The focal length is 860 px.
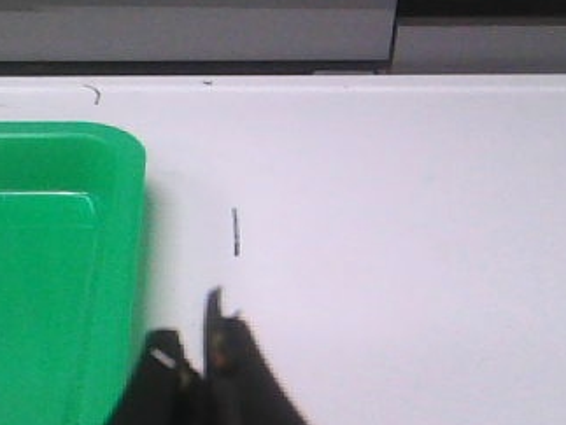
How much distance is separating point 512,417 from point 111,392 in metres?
0.14

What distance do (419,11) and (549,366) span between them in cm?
26.3

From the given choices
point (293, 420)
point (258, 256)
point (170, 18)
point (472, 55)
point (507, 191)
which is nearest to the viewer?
point (293, 420)

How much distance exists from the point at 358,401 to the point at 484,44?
304 mm

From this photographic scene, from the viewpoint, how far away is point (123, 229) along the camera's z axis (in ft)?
1.18

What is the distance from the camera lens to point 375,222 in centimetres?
42.2

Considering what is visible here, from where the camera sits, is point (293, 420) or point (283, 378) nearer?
point (293, 420)

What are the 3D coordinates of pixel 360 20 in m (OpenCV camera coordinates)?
(0.047, -0.119, 0.535)

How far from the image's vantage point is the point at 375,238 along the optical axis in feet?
1.35

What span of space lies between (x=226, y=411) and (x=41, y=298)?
0.29 metres

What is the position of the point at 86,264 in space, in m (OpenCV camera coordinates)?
(-0.087, 0.024, 0.380)

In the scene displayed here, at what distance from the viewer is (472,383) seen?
339 mm

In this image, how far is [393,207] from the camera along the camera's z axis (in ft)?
1.42

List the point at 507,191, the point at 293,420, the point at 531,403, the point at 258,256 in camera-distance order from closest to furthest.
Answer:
the point at 293,420 < the point at 531,403 < the point at 258,256 < the point at 507,191

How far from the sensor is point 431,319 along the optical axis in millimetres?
368

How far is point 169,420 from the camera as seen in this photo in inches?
3.45

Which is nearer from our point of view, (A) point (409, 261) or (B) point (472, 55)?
(A) point (409, 261)

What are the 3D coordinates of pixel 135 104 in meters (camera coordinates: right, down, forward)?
(-0.089, -0.066, 0.513)

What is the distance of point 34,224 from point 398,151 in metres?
0.20

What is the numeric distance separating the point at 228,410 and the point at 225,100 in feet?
1.44

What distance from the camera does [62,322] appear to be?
1.140ft

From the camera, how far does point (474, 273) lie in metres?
0.39

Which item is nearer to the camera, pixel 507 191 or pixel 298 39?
pixel 507 191
